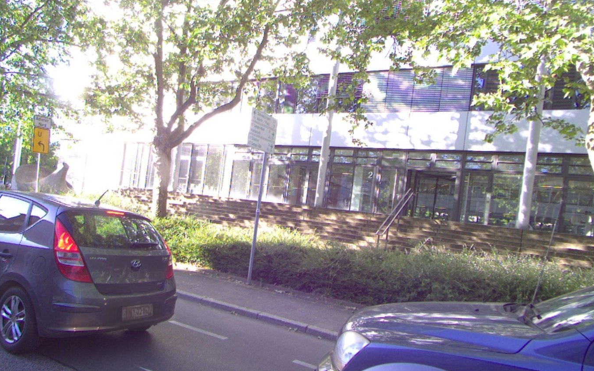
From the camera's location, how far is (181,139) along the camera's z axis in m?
11.8

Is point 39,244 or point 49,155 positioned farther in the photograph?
point 49,155

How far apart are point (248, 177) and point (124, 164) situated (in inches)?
423

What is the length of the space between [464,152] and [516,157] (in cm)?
508

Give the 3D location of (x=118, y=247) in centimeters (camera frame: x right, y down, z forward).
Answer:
(-183, 61, 422)

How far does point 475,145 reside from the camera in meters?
20.0

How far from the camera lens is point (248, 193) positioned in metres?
25.0

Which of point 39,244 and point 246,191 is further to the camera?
point 246,191

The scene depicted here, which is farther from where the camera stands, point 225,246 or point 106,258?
point 225,246

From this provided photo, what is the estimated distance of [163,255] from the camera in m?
4.59

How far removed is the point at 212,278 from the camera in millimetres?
9355

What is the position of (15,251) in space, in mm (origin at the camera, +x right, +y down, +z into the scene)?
(-2675, 598, 3809)

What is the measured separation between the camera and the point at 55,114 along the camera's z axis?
21615 millimetres

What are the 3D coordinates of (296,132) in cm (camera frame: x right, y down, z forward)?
(-11, -277, 2383)

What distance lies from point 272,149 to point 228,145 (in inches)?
688

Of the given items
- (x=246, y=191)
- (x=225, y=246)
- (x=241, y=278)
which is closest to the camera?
(x=241, y=278)

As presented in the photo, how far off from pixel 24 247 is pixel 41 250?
272 millimetres

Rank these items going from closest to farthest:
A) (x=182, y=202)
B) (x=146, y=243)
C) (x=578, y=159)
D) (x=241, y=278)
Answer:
1. (x=146, y=243)
2. (x=241, y=278)
3. (x=182, y=202)
4. (x=578, y=159)

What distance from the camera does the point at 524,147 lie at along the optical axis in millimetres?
19202

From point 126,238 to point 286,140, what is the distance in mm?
19711

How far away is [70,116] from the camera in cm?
1948

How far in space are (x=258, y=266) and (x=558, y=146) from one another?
15.0 m

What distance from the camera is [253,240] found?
30.0 ft
